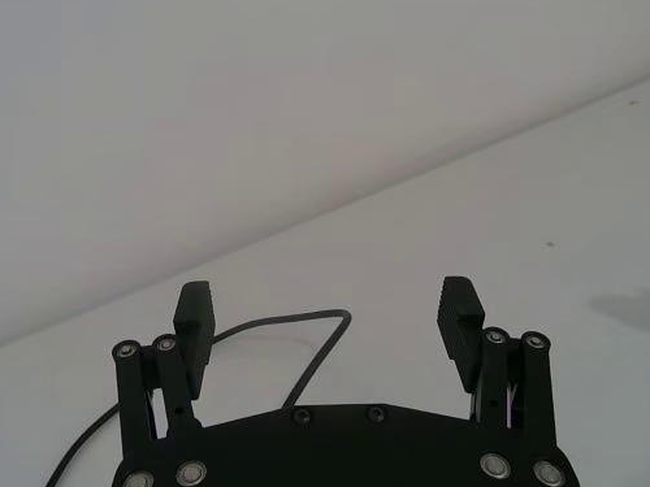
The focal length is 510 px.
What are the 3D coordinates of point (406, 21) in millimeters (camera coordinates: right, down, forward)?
(87, -239, 562)

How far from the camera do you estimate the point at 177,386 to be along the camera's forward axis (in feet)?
0.473

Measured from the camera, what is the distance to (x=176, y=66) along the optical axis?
1.517 feet

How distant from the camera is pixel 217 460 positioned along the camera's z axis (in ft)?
0.369

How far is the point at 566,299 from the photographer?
0.417m

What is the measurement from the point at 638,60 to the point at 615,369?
56.8 centimetres

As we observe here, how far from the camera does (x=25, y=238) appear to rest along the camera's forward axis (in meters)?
0.445

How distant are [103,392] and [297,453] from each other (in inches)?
15.92

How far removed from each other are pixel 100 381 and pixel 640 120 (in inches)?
27.38

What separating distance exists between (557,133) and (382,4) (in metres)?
0.285

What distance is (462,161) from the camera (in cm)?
65.0

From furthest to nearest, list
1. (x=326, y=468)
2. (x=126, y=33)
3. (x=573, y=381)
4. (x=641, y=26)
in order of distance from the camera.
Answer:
1. (x=641, y=26)
2. (x=126, y=33)
3. (x=573, y=381)
4. (x=326, y=468)

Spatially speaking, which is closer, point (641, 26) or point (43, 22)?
point (43, 22)

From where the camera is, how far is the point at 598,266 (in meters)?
0.444

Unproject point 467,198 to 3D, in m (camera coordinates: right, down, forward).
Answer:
(0.159, -0.050, 0.579)

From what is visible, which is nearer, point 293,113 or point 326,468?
point 326,468

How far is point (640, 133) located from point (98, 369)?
66.5 cm

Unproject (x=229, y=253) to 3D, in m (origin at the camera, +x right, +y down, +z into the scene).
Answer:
(-0.104, 0.012, 0.552)

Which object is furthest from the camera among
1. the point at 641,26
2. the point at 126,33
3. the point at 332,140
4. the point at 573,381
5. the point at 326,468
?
the point at 641,26

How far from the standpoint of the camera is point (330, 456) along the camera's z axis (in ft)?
0.371

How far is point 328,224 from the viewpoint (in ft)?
1.903

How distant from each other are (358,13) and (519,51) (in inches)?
9.34

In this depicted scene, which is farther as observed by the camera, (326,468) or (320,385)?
(320,385)
